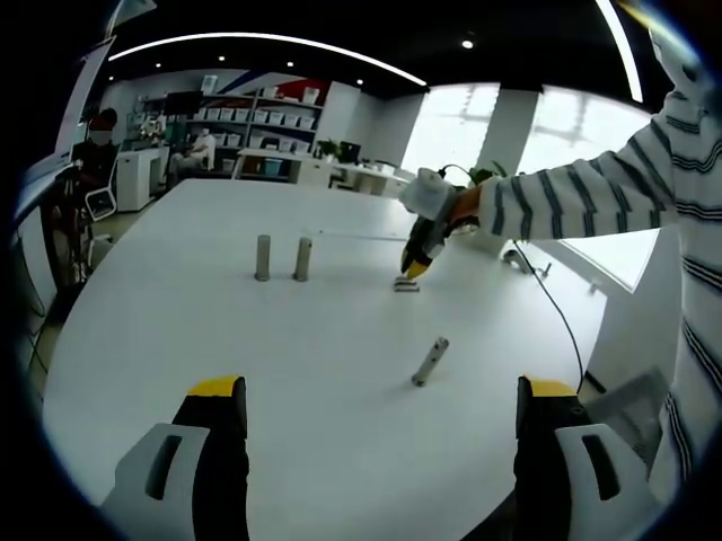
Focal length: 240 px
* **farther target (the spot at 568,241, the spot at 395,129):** spot at 395,129
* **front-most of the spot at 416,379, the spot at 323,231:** spot at 416,379
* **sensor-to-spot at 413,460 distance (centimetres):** 16.0
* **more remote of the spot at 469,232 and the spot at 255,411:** spot at 469,232
